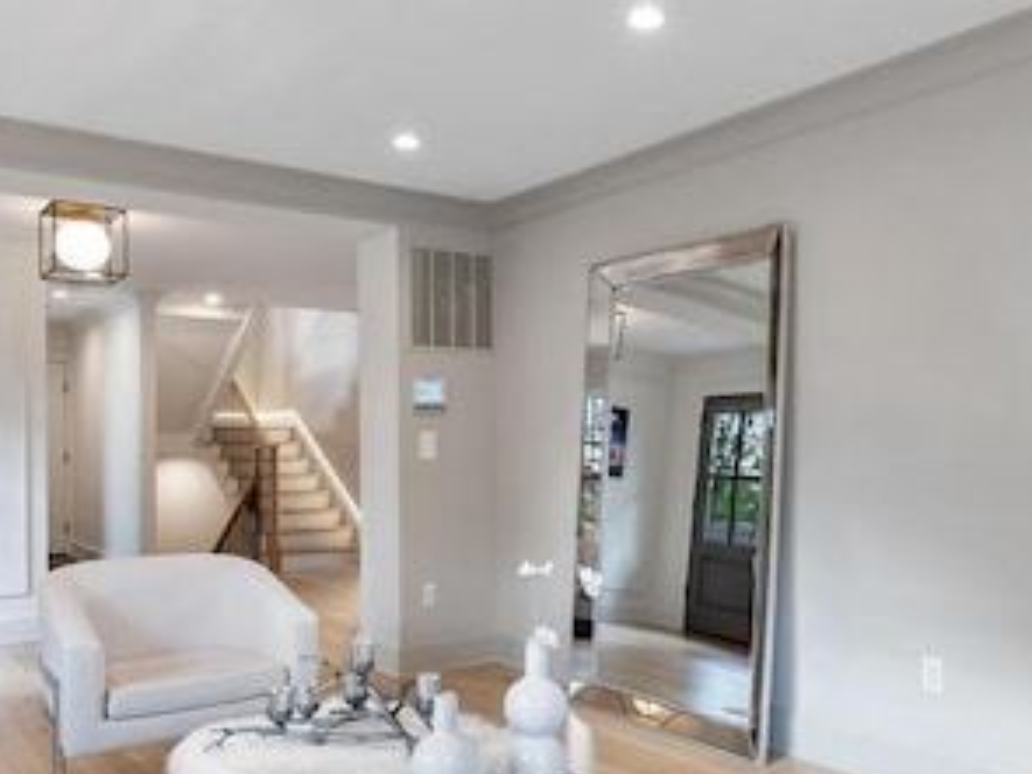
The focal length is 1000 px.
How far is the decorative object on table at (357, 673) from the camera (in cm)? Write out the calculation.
Opposite edges: (360, 636), (358, 711)
Actual size: about 20.1 cm
Size in the image = sqrt((360 - 358)^2 + (711 - 636)^2) = 75 px
Depth = focal length * actual size / size in the image = 1000 * 20.1 / 75 = 268.0 cm
